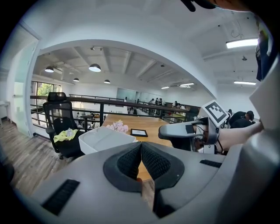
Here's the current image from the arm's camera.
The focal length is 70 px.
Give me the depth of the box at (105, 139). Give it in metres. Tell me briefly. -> The box at (105, 139) lies at roughly 0.30 m from the camera.
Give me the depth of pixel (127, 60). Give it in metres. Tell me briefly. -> Pixel (127, 60) lies at roughly 3.80 m from the camera.
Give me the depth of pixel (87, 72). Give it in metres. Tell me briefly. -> Pixel (87, 72) lies at roughly 4.20 m from the camera.
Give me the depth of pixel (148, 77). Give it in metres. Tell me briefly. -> Pixel (148, 77) lies at roughly 5.98 m from the camera.
